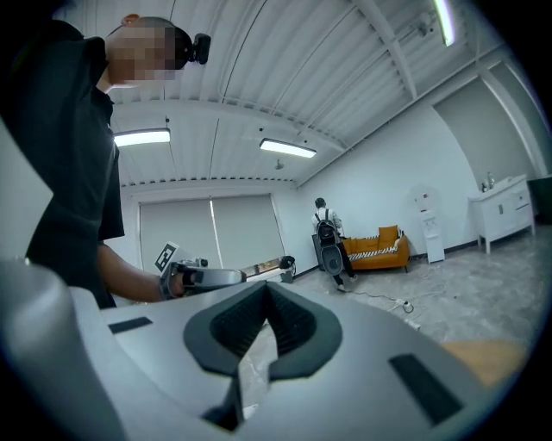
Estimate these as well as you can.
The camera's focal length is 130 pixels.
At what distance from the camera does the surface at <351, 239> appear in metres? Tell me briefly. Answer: Roughly 2.81 meters.
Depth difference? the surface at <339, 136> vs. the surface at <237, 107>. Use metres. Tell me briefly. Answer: It's 0.95 meters deeper.
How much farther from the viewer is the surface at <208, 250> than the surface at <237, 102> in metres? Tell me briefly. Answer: My estimate is 1.47 meters.
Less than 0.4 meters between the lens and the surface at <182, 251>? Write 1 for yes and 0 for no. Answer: 1
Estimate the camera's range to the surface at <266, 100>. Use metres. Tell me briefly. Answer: Maybe 1.40 meters.
